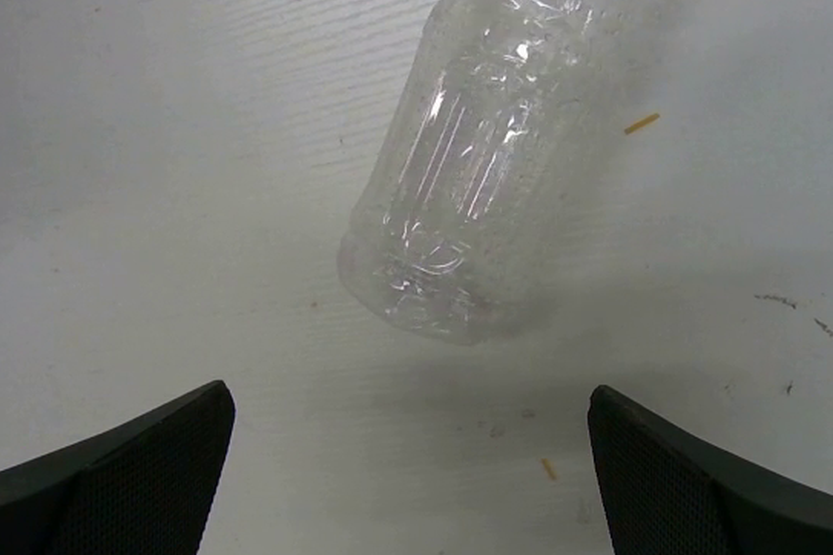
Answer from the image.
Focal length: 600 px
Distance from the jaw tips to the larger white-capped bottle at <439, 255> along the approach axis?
8.8 centimeters

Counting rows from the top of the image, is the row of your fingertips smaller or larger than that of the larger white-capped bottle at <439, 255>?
larger

